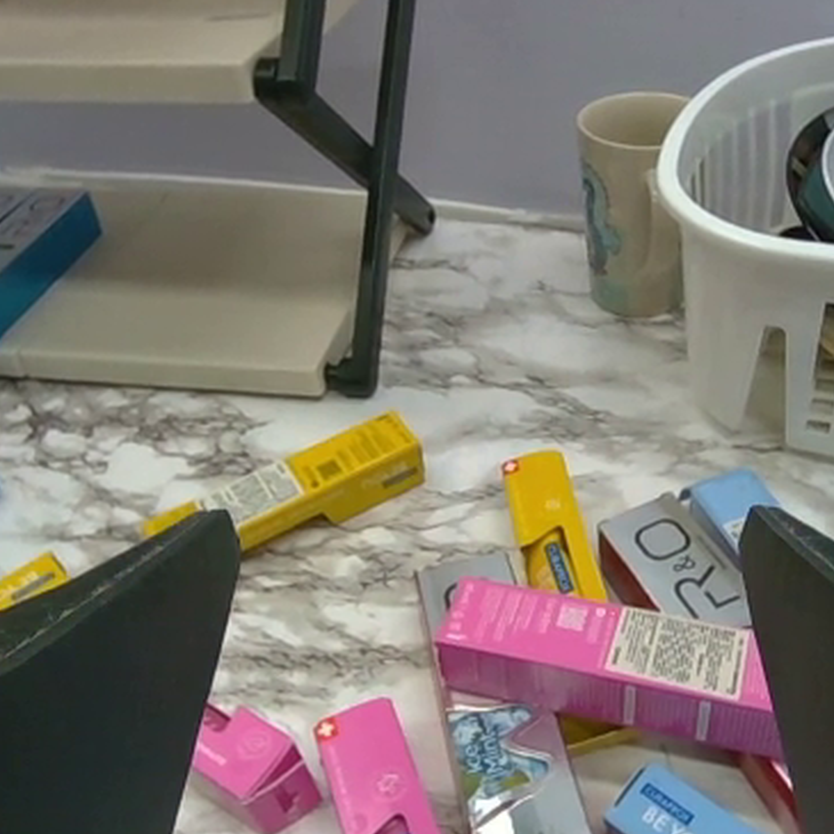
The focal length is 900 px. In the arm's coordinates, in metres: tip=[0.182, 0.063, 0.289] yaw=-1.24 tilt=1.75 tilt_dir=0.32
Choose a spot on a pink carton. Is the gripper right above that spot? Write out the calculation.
Pink carton: pixel (572, 656)
Where the gripper would land: below the picture
Gap right in the picture ≈ 0.015 m
Gap up in the picture ≈ 0.118 m
Picture right, in the arm's axes = (cos(yaw), sin(yaw)) = (cos(-1.24), sin(-1.24)) = (0.325, -0.946)
Picture up, in the arm's axes = (-sin(yaw), cos(yaw)) = (0.946, 0.325)
Move = gap right × picture right + gap up × picture up = 0.015 × (0.325, -0.946) + 0.118 × (0.946, 0.325) = (0.117, 0.024) m
Target = tip + move = (0.182, 0.063) + (0.117, 0.024) = (0.299, 0.087) m
Length of the move = √(0.117² + 0.024²) = 0.119 m
Lined up (within 0.02 m)? 0.119 ≥ 0.02, so no
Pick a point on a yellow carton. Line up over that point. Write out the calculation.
Yellow carton: pixel (334, 480)
Where the gripper would land: below the picture
Gap right in the picture ≈ -0.113 m
Gap up in the picture ≈ 0.267 m
Picture right, in the arm's axes = (cos(yaw), sin(yaw)) = (cos(-1.24), sin(-1.24)) = (0.325, -0.946)
Picture up, in the arm's axes = (-sin(yaw), cos(yaw)) = (0.946, 0.325)
Move = gap right × picture right + gap up × picture up = -0.113 × (0.325, -0.946) + 0.267 × (0.946, 0.325) = (0.216, 0.194) m
Target = tip + move = (0.182, 0.063) + (0.216, 0.194) = (0.398, 0.257) m
Length of the move = √(0.216² + 0.194²) = 0.290 m
Lined up to begin with (within 0.02 m)? 0.290 ≥ 0.02, so no
